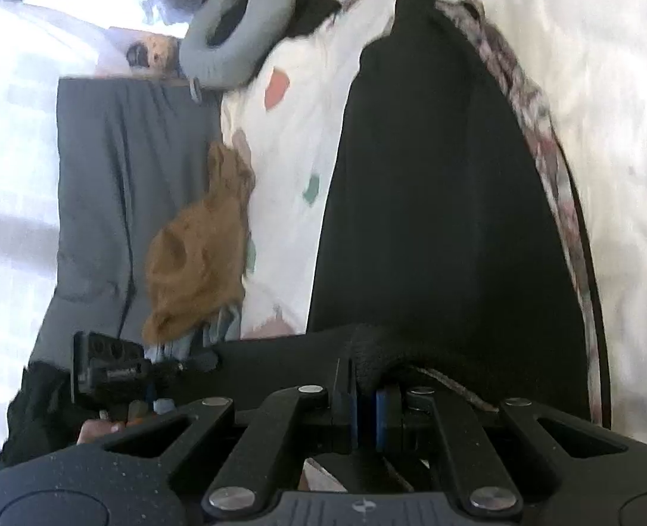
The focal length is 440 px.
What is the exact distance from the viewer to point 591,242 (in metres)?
0.210

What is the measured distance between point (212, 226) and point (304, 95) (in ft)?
1.034

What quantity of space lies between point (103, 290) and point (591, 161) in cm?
104.5

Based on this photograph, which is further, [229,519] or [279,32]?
[279,32]

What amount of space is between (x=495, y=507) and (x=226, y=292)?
0.761m

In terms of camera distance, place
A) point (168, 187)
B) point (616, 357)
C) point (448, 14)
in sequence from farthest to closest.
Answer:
point (168, 187) → point (448, 14) → point (616, 357)

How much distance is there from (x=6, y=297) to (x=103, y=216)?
0.398 m

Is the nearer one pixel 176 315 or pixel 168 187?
pixel 176 315

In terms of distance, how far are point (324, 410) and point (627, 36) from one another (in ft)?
0.899

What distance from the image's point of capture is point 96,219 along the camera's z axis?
0.964m

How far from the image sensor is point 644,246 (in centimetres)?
17.9

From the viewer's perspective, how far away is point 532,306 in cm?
21.6

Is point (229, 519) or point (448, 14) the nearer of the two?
point (229, 519)

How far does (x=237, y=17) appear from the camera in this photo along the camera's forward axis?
82.0 centimetres

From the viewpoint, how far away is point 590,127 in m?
0.223

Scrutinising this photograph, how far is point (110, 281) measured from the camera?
38.93 inches

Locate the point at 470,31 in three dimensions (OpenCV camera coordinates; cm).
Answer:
(10.1, -16.6, 27.2)

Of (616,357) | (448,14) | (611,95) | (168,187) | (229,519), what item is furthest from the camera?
(168,187)

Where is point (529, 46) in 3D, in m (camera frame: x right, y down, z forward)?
(0.153, -0.168, 0.283)

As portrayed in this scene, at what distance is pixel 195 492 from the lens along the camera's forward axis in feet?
0.216

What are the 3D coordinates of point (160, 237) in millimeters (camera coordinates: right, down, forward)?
(-359, -56, 928)

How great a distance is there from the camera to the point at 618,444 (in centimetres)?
6.2

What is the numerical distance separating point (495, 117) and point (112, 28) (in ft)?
3.542
